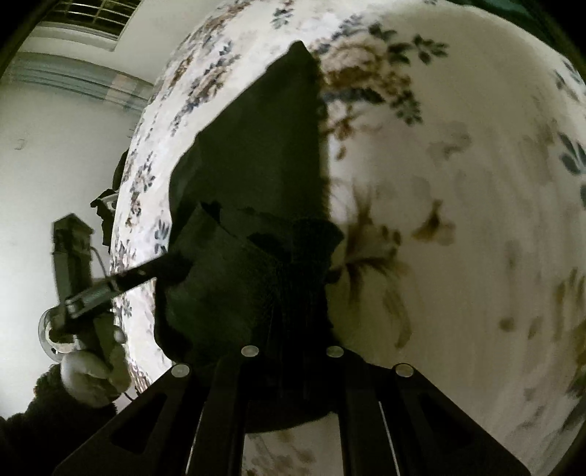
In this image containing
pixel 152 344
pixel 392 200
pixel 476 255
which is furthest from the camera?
pixel 152 344

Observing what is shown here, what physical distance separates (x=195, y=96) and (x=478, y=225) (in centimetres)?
55.1

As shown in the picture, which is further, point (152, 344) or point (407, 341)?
point (152, 344)

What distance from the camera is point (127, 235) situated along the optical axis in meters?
0.51

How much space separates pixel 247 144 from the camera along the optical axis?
0.742 ft

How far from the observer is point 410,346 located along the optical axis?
0.415ft

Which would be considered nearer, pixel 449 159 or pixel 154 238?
pixel 449 159

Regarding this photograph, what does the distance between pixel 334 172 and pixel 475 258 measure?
13.2cm

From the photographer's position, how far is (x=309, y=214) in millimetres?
187

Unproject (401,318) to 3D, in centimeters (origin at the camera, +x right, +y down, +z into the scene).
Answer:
(7.6, 5.0, 13.4)

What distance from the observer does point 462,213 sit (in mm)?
117

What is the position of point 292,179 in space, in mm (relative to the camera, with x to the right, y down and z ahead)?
(1, -60, 196)

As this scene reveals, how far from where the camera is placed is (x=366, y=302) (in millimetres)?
152

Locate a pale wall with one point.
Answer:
[55, 147]

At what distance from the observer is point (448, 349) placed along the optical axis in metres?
0.11

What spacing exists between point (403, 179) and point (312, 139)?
9.5 cm

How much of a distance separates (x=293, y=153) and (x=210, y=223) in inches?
4.59

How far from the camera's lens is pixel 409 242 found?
139mm
